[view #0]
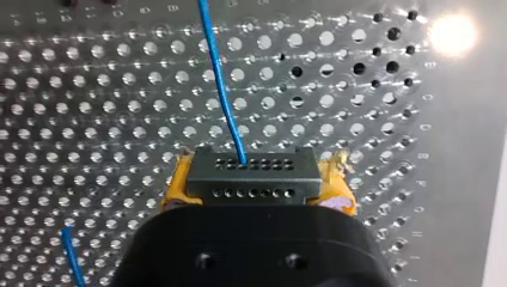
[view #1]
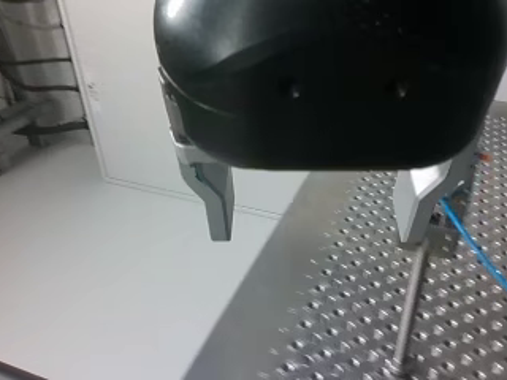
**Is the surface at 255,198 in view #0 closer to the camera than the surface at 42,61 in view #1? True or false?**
True.

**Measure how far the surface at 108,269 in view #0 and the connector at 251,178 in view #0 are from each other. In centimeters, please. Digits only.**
26.4

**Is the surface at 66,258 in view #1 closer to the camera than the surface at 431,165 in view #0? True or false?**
False.

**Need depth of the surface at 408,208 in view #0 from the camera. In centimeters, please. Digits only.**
25.8

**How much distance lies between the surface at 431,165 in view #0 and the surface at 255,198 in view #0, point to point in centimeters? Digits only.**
17.5

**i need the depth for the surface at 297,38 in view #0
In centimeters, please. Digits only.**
23.3

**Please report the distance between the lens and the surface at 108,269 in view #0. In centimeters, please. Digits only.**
32.3

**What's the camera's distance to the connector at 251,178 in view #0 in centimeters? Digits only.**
11.6

